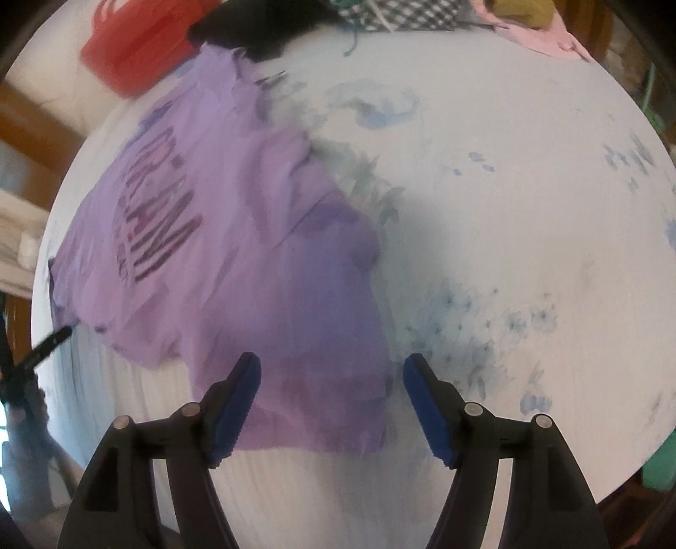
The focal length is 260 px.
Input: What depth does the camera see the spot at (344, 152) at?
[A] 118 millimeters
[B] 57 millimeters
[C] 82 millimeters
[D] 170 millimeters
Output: D
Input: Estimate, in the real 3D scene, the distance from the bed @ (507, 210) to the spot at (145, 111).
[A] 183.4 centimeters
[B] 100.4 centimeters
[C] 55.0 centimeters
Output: C
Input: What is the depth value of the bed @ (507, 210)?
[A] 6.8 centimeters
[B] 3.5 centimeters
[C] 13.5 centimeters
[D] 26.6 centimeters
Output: C
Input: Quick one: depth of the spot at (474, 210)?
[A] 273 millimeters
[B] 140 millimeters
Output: B
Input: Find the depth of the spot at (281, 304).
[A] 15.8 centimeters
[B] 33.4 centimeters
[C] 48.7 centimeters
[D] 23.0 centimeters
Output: A
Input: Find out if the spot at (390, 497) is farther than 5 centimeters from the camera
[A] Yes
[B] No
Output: A
